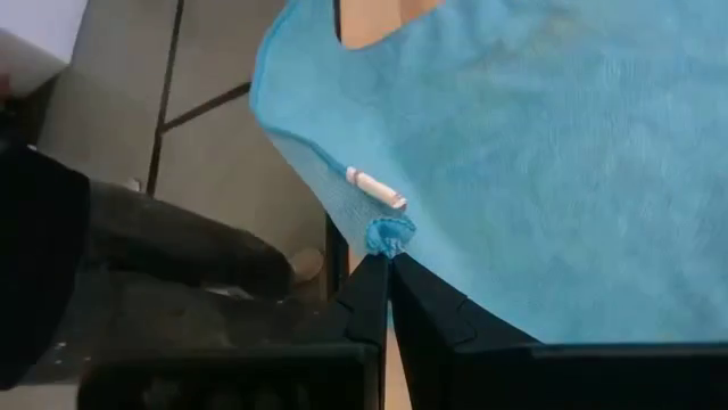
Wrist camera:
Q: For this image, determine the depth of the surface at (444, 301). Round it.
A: Looks like 7 cm.
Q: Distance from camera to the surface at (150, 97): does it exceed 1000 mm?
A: yes
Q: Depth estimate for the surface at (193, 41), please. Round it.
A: Somewhere near 190 cm.
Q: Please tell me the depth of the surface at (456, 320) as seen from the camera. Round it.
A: Roughly 7 cm.
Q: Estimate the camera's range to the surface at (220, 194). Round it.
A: It's about 142 cm away.
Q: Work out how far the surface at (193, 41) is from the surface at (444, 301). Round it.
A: Approximately 222 cm.
